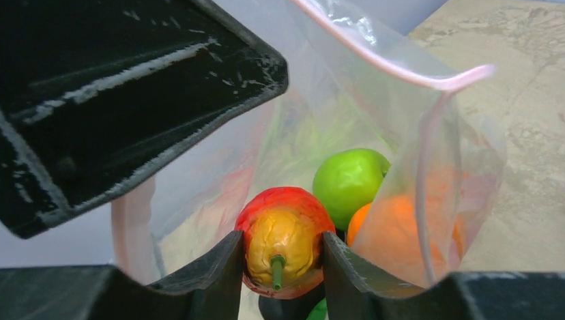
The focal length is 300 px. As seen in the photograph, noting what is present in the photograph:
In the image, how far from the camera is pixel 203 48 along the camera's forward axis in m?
0.083

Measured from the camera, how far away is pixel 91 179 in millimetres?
68

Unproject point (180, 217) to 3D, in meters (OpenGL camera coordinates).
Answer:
(-0.177, -0.100, -0.516)

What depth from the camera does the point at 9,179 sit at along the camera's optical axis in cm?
5.4

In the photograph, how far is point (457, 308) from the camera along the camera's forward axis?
0.039 metres

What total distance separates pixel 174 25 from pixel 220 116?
2.8 cm

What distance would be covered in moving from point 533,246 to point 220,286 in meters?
0.314

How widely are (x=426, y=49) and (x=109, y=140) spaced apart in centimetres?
53.4

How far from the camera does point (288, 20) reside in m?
0.442

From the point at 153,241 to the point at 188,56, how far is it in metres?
0.497

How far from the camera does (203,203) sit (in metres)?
0.513

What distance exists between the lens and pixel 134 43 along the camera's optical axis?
71 mm

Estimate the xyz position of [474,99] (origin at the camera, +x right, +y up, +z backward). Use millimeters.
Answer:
(259, 82, -391)

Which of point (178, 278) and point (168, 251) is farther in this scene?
point (168, 251)

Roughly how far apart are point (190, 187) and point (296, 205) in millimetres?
402

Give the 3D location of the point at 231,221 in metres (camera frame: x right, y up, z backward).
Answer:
(-0.078, -0.095, -0.457)

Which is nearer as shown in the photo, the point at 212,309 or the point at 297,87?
the point at 212,309

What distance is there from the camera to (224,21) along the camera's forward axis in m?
0.084

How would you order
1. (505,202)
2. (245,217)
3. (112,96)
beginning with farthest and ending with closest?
(505,202) → (245,217) → (112,96)

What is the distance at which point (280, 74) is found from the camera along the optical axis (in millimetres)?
105

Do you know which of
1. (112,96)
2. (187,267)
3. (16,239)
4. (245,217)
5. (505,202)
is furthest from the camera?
(16,239)

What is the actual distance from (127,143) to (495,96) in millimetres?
448

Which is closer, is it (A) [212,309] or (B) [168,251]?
(A) [212,309]
